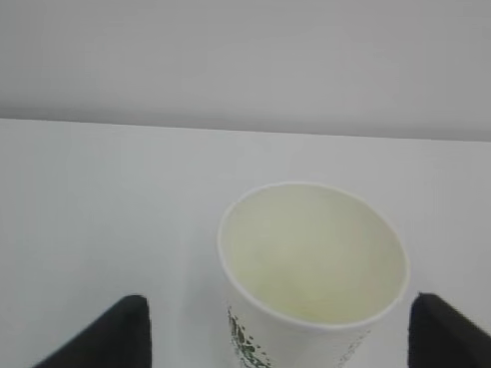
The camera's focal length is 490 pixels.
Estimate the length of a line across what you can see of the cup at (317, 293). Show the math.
True size ~ 7.9 cm
Endpoints: (227, 306), (407, 282)
Size in pixels = sqrt((407 - 227)**2 + (306 - 282)**2) = 182 px
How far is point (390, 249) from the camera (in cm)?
23.0
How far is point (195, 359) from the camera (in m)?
0.298
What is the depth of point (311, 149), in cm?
46.3
